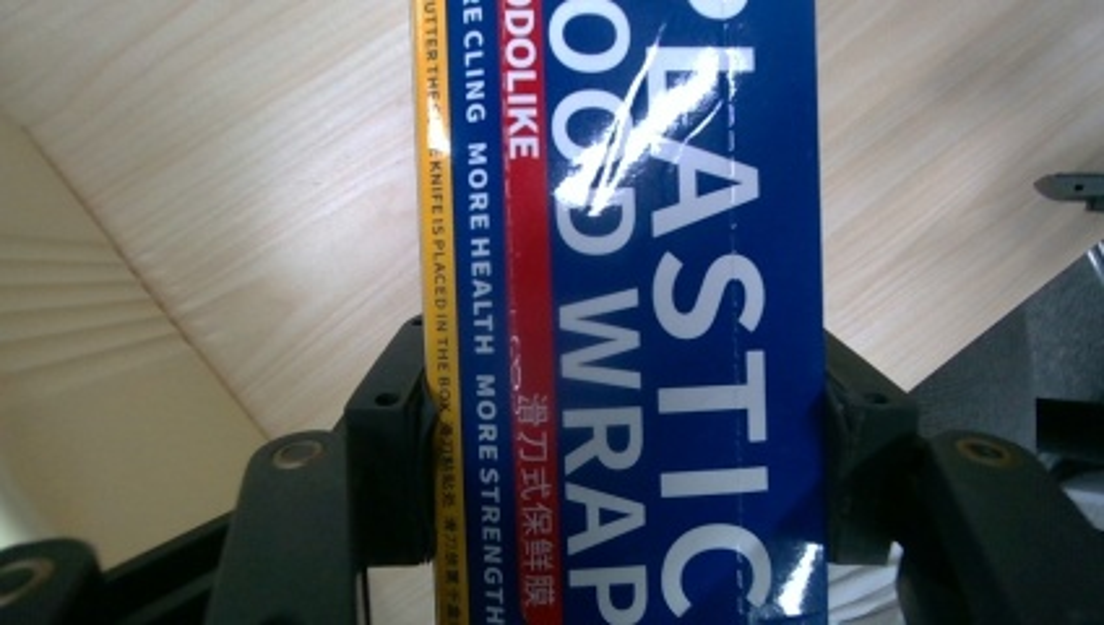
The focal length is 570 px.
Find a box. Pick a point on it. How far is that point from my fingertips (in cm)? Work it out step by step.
Where the fingertips would meet: pixel (600, 350), depth ≈ 11.4 cm
Box: pixel (618, 191), depth ≈ 7.8 cm
Ahead = object depth - fingertip depth = 7.8 - 11.4 = -3.6 cm
Right of the fingertips ≈ 0.0 cm
Down from the fingertips ≈ -2.4 cm
Straight-line distance = √(ahead² + right² + down²) = √((-3.6)² + 0.0² + (-2.4)²) = 4.3 cm
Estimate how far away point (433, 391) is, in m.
0.079
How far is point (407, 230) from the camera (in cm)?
27.0
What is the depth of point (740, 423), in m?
0.079
